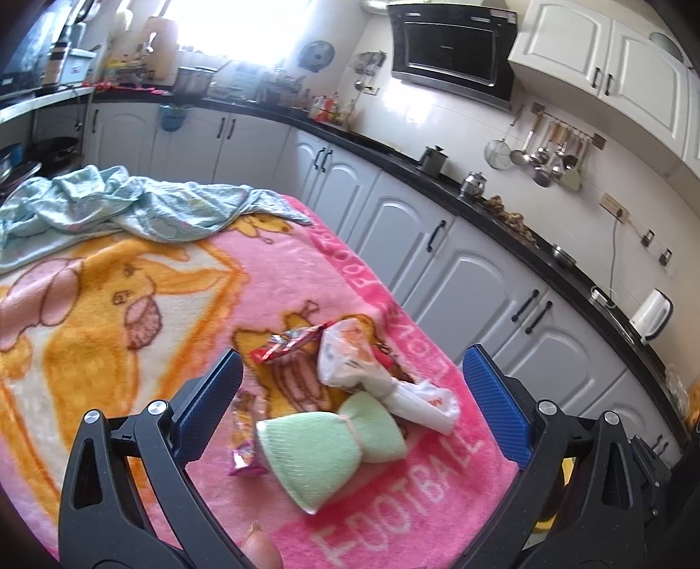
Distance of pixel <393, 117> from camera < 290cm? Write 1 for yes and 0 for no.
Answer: 1
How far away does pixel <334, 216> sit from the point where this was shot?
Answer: About 130.8cm from the camera.
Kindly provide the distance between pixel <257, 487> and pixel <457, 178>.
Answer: About 157.2cm.
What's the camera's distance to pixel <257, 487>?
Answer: Looks like 16.0cm.
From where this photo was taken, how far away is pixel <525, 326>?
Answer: Somewhere near 71.0cm.
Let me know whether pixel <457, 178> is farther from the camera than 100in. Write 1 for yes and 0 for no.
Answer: 0
